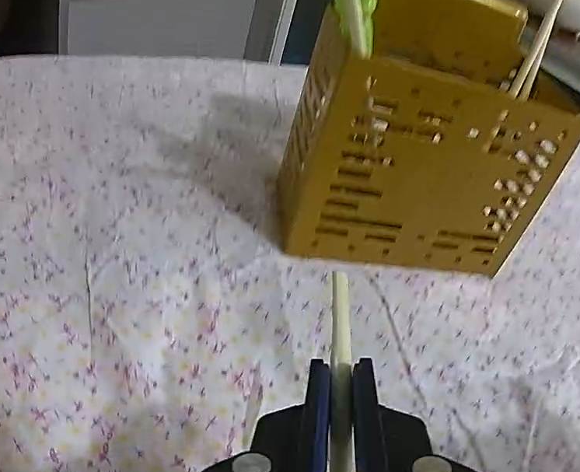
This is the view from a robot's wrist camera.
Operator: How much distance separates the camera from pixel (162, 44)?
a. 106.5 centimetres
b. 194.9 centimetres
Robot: a. 106.5 centimetres
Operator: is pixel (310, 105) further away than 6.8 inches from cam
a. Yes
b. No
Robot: a. Yes
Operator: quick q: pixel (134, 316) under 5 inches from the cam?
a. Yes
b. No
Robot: b. No
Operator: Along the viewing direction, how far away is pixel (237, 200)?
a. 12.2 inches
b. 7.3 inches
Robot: a. 12.2 inches
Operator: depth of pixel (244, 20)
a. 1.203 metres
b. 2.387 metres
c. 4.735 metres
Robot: a. 1.203 metres
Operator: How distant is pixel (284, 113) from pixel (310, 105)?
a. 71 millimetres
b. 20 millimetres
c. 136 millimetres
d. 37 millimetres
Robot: c. 136 millimetres
